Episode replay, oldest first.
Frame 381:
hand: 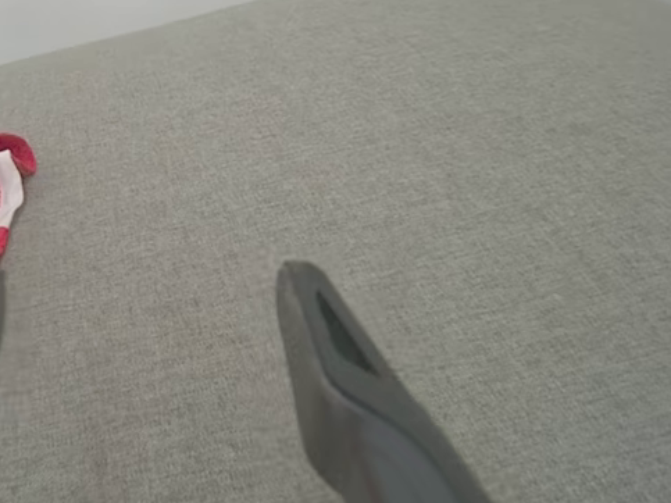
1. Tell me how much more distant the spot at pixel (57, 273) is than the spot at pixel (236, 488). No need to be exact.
53 mm, approximately.
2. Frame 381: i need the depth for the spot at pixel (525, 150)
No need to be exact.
Depth: 277 mm.
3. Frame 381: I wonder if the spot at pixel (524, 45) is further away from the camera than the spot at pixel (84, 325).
yep
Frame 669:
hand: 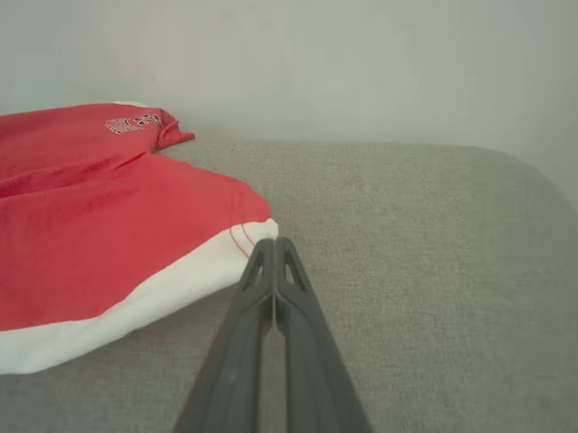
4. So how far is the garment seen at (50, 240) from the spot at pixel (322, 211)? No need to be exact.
approx 198 mm
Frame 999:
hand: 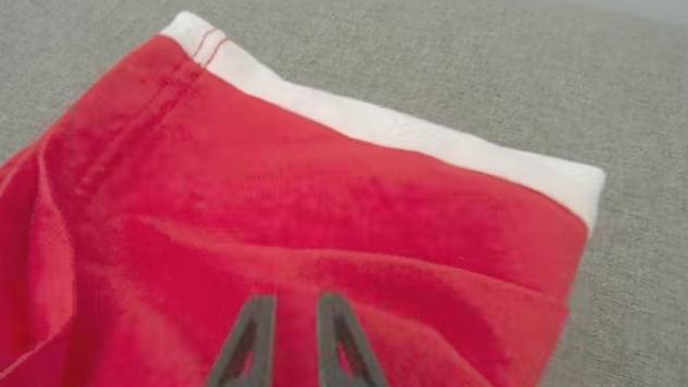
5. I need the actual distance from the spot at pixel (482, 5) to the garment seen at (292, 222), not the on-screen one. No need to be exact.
My estimate is 160 mm.
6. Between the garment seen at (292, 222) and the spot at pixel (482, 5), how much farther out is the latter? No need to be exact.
That's about 110 mm.
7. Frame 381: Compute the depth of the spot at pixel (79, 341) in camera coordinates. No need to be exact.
Estimated at 202 mm.
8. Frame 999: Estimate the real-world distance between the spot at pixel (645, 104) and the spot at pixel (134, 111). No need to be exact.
I'd say 184 mm.
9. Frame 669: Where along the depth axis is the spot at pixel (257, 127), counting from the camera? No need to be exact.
That's 450 mm.
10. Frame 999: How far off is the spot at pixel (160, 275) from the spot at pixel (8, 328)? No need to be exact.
About 37 mm.
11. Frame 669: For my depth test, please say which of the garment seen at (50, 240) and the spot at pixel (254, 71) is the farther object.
That would be the spot at pixel (254, 71).
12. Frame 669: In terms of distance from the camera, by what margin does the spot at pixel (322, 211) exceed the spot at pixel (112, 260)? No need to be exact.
Close to 53 mm.
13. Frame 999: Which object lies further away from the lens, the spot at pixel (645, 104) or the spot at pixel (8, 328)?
That would be the spot at pixel (645, 104).
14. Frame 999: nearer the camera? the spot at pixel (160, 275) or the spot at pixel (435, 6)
the spot at pixel (160, 275)
